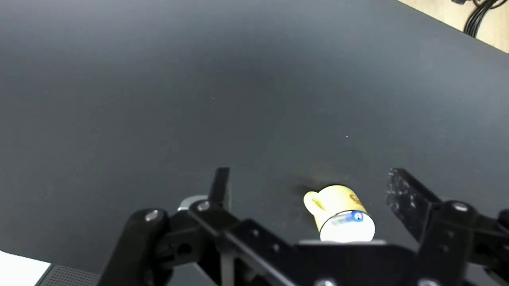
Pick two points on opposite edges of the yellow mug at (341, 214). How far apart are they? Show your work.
Actual span ≈ 8.7 cm
Edges: (317, 226), (362, 205)
Apparent span = √((362 - 317)² + (226 - 205)²) = 50 px
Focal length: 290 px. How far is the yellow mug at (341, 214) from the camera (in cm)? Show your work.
Depth = focal length × actual span / apparent span = 290 × 8.7 / 50 = 50.5 cm
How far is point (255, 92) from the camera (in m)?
0.473
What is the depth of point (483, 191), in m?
0.571
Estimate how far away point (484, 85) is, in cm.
47.8
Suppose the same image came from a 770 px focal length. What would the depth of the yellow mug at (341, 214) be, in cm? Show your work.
Depth = focal length × actual span / apparent span = 770 × 8.7 / 50 = 134.0 cm
